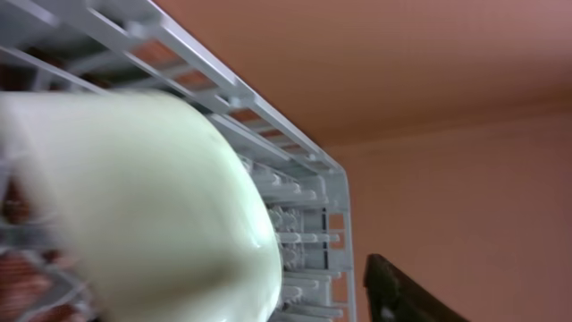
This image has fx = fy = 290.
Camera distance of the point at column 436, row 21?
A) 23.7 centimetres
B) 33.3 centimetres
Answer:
B) 33.3 centimetres
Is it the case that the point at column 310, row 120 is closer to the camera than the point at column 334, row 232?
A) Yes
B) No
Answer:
B) No
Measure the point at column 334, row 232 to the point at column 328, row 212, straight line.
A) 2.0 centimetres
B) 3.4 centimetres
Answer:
B) 3.4 centimetres
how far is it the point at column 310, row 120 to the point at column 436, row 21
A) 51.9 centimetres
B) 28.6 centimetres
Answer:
B) 28.6 centimetres
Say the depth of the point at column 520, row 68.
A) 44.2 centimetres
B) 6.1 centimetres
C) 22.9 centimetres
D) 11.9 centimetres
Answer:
A) 44.2 centimetres
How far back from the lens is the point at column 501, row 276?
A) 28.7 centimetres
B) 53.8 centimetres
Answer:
B) 53.8 centimetres
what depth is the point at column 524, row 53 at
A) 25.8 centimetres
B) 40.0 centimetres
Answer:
B) 40.0 centimetres
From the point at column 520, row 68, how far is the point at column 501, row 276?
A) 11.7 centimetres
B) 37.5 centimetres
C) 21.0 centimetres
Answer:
B) 37.5 centimetres
